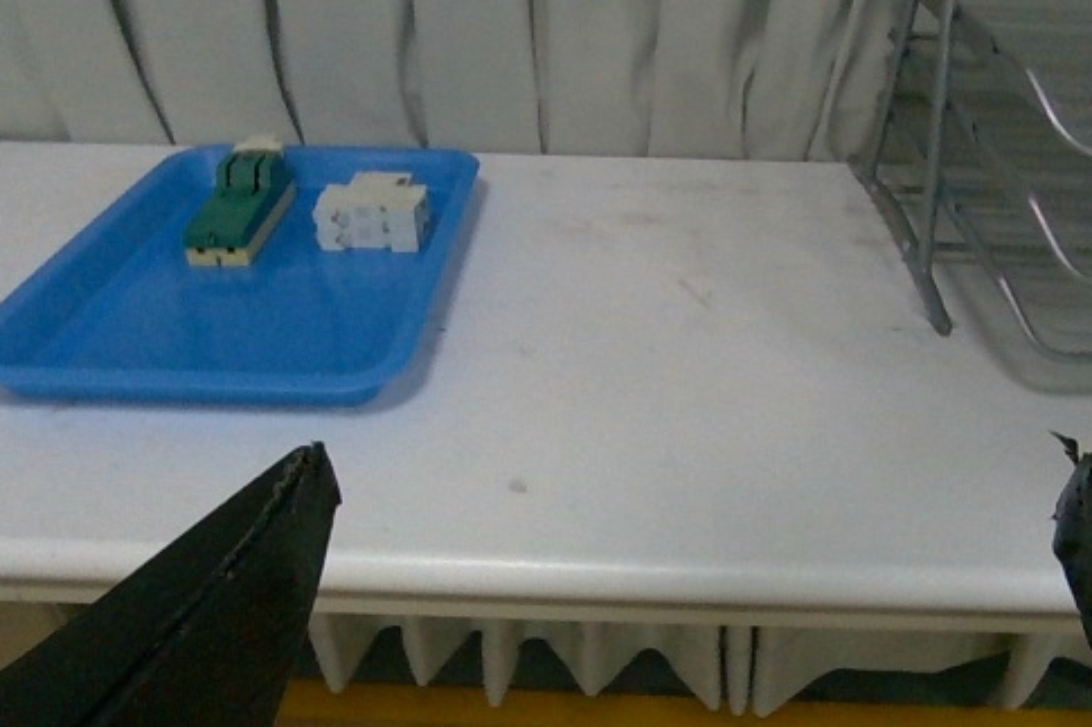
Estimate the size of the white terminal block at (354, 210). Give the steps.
Real span: about 8.2 cm
Edge pixels: (314, 209), (428, 212)
Span in pixels = sqrt((428 - 314)^2 + (212 - 209)^2) = 114 px
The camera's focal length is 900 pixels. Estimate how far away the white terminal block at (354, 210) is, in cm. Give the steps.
Depth = focal length * real span / span in pixels = 900 * 8.2 / 114 = 64.7 cm
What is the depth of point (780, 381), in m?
0.537
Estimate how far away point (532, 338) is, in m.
0.572
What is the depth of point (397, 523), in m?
0.437
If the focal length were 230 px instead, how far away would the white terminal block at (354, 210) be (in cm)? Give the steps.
Depth = focal length * real span / span in pixels = 230 * 8.2 / 114 = 16.5 cm
